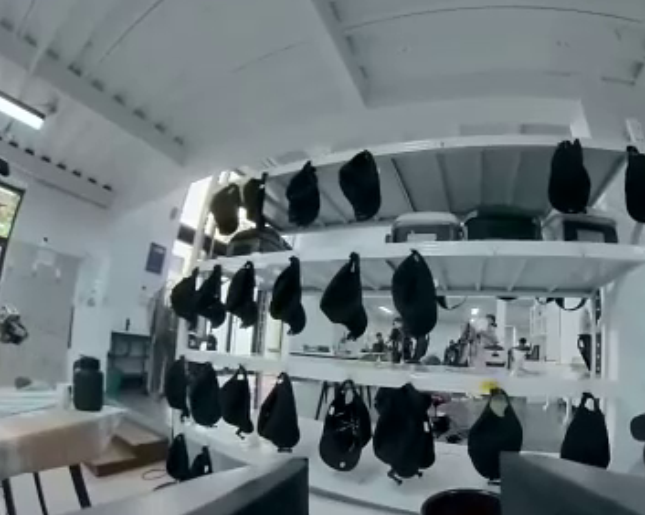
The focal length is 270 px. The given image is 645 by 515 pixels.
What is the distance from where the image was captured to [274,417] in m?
0.84

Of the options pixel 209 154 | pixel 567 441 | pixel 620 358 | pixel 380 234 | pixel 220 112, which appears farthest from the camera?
pixel 209 154

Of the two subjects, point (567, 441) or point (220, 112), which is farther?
point (220, 112)

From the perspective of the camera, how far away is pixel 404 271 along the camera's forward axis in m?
0.81

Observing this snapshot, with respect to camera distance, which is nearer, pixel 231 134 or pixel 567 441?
pixel 567 441

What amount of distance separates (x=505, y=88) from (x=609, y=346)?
5.524 feet

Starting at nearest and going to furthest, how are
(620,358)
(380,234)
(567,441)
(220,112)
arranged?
1. (567,441)
2. (620,358)
3. (380,234)
4. (220,112)

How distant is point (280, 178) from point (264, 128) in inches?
57.43

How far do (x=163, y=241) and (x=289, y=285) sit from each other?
4.31 m

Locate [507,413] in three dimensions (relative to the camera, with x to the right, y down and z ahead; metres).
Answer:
(0.470, 0.402, 0.530)

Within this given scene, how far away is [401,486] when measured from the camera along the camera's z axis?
670mm

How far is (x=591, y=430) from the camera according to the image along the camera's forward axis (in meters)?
0.38

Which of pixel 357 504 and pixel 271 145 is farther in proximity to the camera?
pixel 271 145

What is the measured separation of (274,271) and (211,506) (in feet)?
3.76

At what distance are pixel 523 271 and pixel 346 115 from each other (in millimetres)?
1725

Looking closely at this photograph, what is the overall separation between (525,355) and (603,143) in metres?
4.85

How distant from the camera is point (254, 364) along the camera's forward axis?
3.412 ft

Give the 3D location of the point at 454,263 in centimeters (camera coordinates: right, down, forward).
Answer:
(46.7, 0.9, 92.4)

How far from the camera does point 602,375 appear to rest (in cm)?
76.7

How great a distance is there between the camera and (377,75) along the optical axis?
187.3cm

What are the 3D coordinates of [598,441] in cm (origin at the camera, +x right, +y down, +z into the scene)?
(67.1, 43.9, 35.6)

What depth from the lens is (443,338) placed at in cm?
497.7

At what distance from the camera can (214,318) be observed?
1.25 metres
